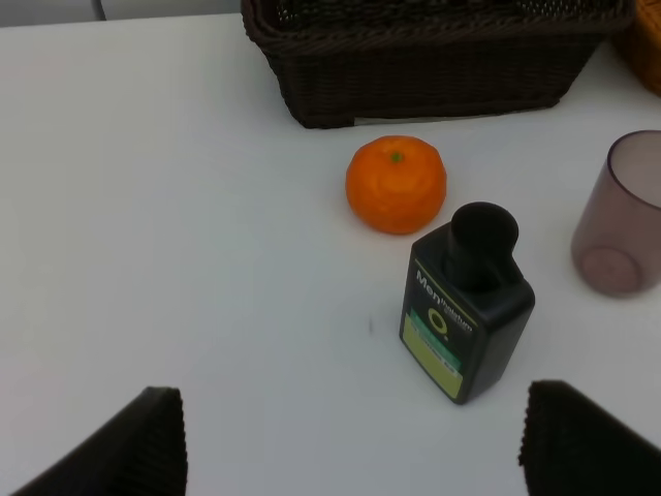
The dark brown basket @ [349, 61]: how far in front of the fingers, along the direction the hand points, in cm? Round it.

Approx. 39 cm.

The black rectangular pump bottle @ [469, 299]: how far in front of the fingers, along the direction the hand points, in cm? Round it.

Approx. 18 cm.

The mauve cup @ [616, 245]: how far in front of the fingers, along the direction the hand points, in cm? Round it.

Approx. 26 cm.

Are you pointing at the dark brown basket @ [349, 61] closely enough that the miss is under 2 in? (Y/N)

Y

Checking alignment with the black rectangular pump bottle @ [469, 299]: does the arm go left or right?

Right, I think.

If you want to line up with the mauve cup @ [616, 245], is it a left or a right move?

Confirmed: right.

